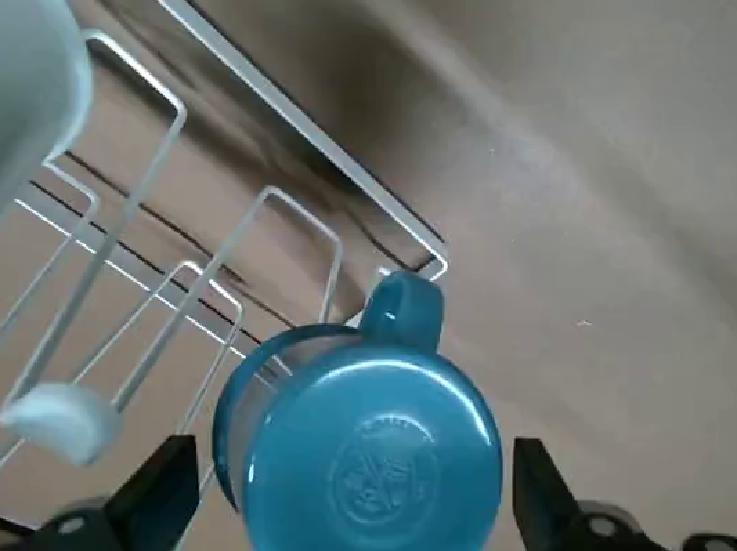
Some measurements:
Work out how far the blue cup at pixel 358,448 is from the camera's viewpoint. Close to 12.4 centimetres.
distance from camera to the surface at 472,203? I'd say 25.1 centimetres.
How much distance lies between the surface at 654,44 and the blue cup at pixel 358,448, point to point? Approximately 18.8 centimetres.
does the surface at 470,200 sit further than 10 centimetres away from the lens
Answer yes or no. Yes.
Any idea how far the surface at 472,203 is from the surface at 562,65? It comes to 7.1 centimetres.
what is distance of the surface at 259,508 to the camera Approximately 11.9 centimetres.
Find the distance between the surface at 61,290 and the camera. Estimated at 31.1 centimetres.
